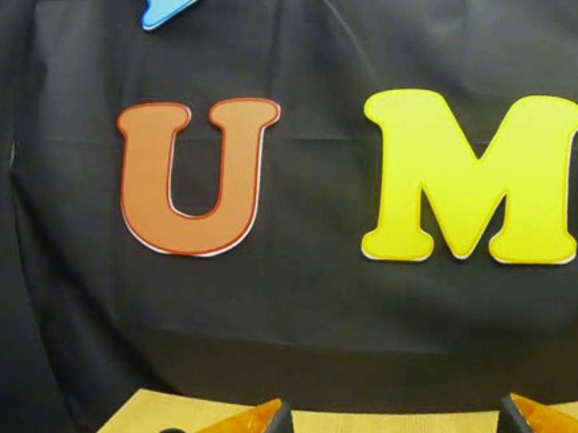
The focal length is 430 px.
Of the two, the spot at pixel (x=472, y=126) and the spot at pixel (x=147, y=45), which one is farther back?
spot at pixel (x=147, y=45)
Of the two, the spot at pixel (x=141, y=321) and the spot at pixel (x=410, y=362), which one is farther back?
spot at pixel (x=141, y=321)
i need the depth for the spot at pixel (x=257, y=372)
I need it in meters.
0.691
The spot at pixel (x=158, y=159) is less than 0.4 m from camera, true? Yes or no?
no
Distance, the spot at pixel (x=141, y=321) to the spot at pixel (x=410, y=362) in meters?
0.482
Can you tell if the spot at pixel (x=334, y=98) is more than 0.46 m away from the camera? Yes or no?
yes
